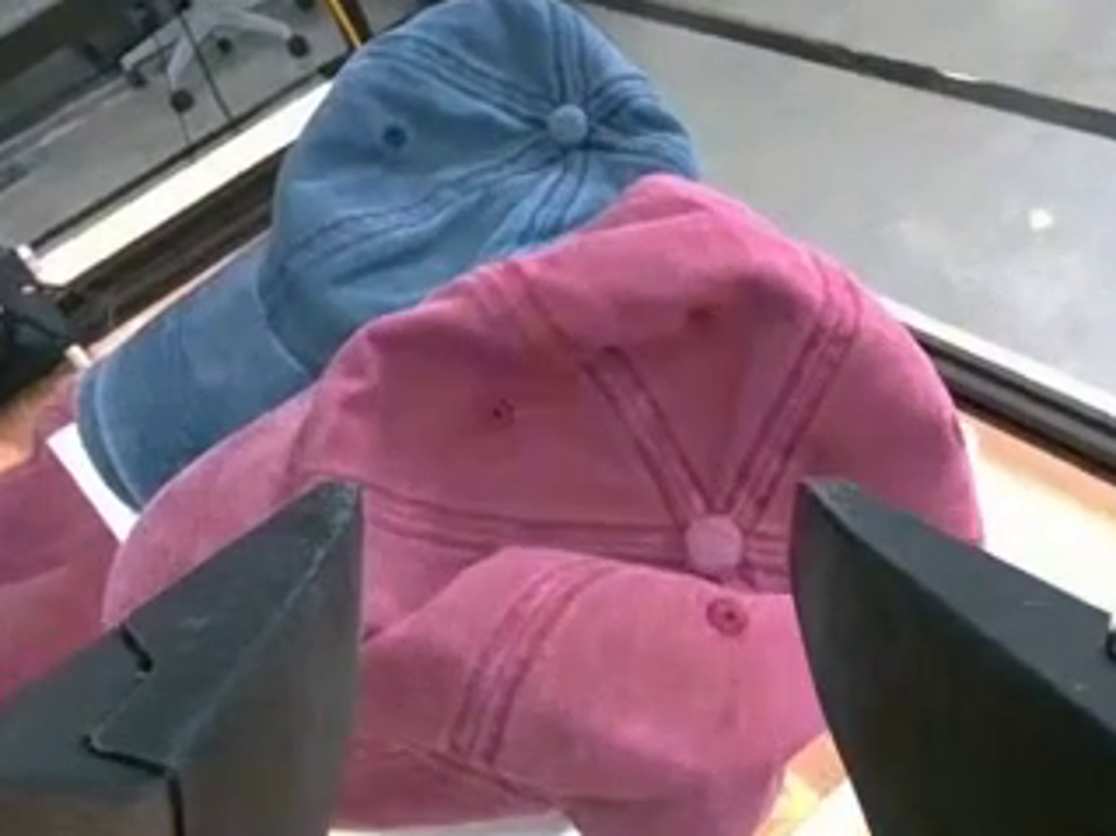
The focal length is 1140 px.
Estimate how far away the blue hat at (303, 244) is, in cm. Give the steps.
Real size ≈ 24.0 cm
Edge pixels: (92, 370), (621, 56)
Size in pixels = √((621 - 92)² + (370 - 56)²) = 615 px
Depth = focal length × real size / size in pixels = 1140 × 24.0 / 615 = 44.5 cm
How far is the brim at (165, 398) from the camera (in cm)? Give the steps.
Real size ≈ 8.6 cm
Edge pixels: (87, 456), (267, 323)
Size in pixels = √((267 - 87)² + (456 - 323)²) = 224 px
Depth = focal length × real size / size in pixels = 1140 × 8.6 / 224 = 43.8 cm
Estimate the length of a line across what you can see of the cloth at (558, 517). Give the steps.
Real size ≈ 14.9 cm
Edge pixels: (355, 339), (810, 738)
Size in pixels = √((810 - 355)² + (738 - 339)²) = 605 px
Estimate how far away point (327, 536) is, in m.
0.091
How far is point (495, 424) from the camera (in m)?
0.320
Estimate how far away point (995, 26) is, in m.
2.394
